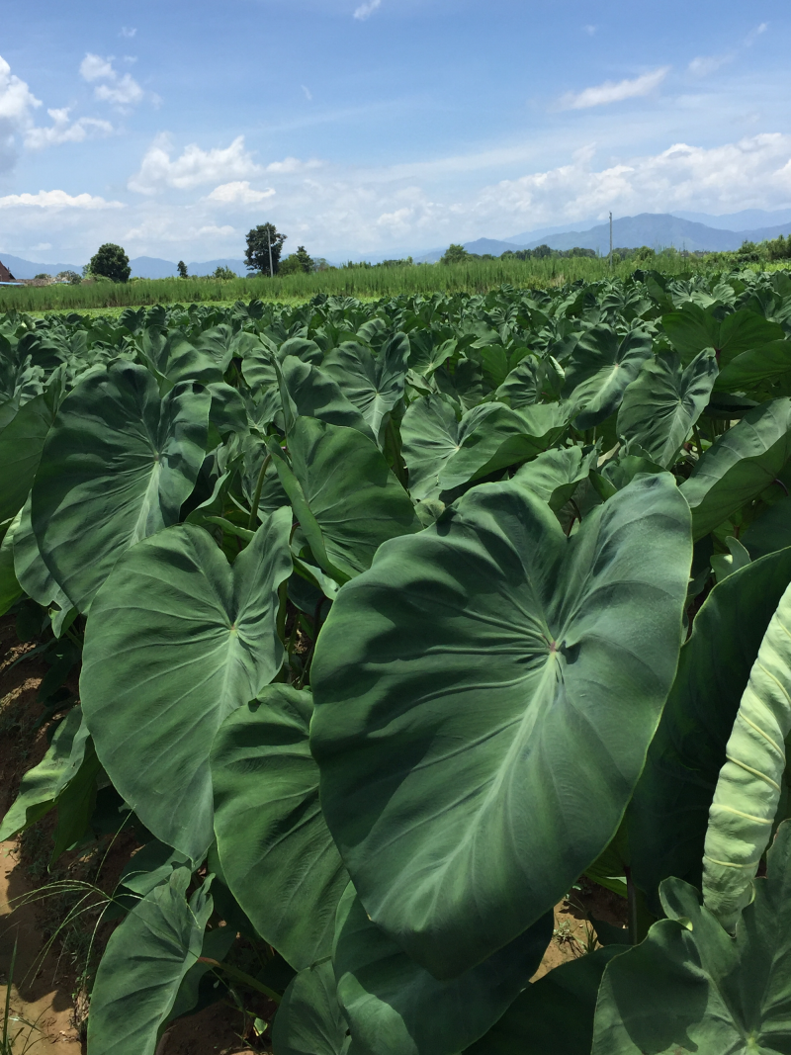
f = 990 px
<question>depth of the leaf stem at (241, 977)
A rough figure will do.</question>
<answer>112 cm</answer>
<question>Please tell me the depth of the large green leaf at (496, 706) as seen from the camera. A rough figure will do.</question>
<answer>74 cm</answer>
